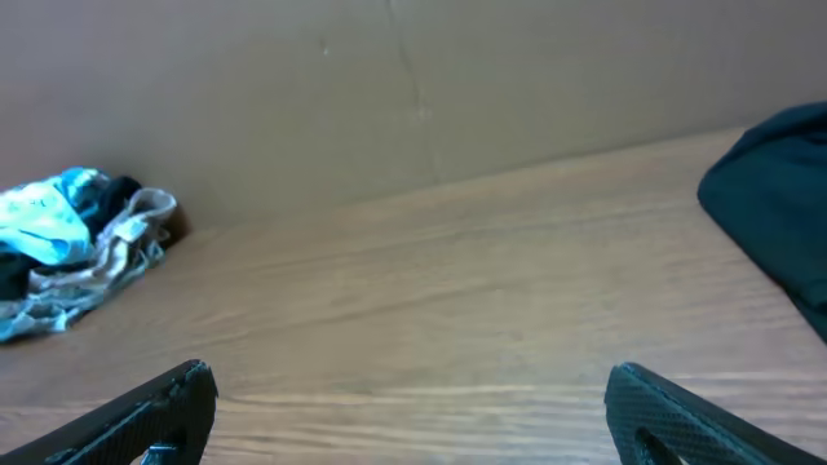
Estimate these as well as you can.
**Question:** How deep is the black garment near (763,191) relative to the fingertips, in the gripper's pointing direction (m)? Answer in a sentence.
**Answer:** The forward distance from the fingertips along the gripper's axis to the black garment near (763,191) is 0.290 m.

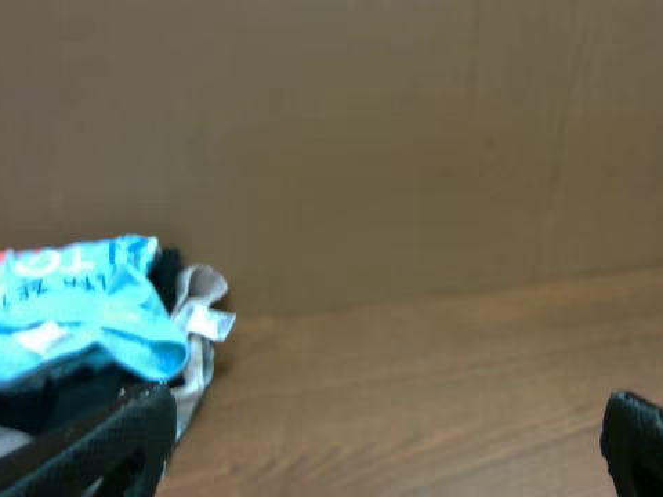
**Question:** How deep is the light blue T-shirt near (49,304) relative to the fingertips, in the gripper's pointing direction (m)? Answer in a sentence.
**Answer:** The forward distance from the fingertips along the gripper's axis to the light blue T-shirt near (49,304) is 0.277 m.

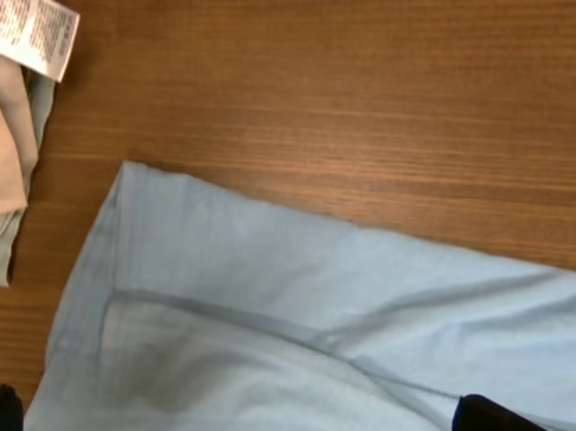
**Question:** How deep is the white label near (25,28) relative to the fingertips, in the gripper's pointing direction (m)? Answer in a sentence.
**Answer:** The forward distance from the fingertips along the gripper's axis to the white label near (25,28) is 0.190 m.

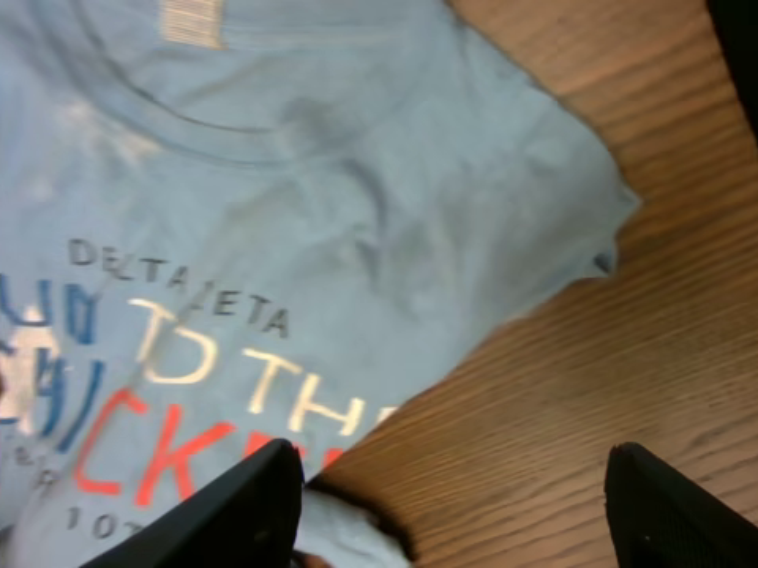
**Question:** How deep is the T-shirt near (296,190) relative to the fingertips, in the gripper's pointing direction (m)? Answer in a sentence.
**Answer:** The forward distance from the fingertips along the gripper's axis to the T-shirt near (296,190) is 0.167 m.

